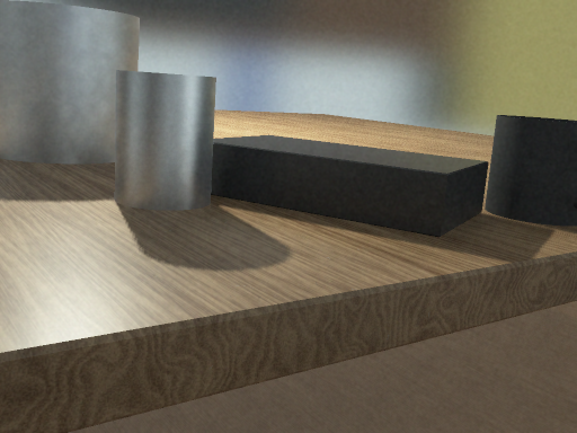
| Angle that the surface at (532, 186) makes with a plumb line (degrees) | 1 |
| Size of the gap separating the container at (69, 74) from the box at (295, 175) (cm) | 13 |
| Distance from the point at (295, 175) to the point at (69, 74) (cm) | 23 |
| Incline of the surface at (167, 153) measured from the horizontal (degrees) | 90 |
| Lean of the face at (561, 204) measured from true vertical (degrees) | 1 |
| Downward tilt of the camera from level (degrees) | 12 |
